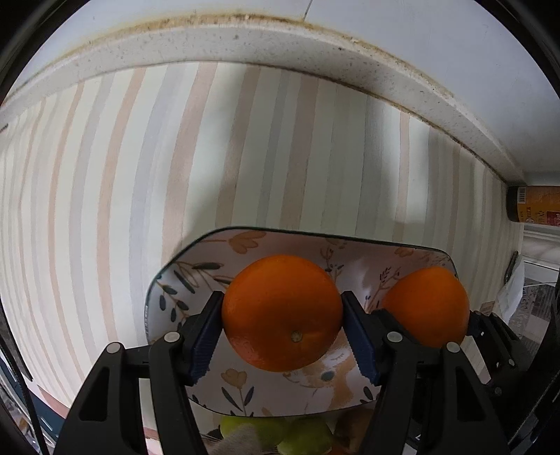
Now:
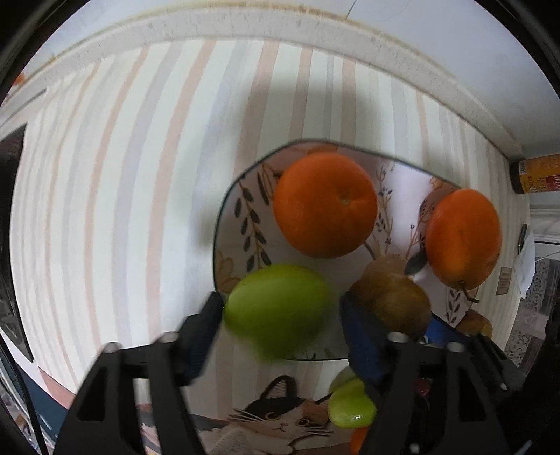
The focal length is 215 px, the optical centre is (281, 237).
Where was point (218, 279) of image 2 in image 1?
hidden
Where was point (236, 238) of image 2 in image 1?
[167, 326]
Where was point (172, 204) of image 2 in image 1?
[114, 279]
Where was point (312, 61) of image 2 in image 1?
[257, 86]
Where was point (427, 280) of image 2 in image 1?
hidden
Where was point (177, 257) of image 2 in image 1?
[127, 325]
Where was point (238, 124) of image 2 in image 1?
[162, 191]
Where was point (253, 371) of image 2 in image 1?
[208, 411]
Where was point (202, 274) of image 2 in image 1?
hidden
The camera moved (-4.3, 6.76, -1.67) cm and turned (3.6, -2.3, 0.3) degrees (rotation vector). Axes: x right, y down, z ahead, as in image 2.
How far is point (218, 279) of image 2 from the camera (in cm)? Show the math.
Same point in image 1: hidden, so can't triangulate
Estimated depth: about 12.9 cm
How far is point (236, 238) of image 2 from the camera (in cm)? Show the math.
Same point in image 1: (167, 326)
Lens distortion: too large to triangulate
Estimated depth: about 13.7 cm
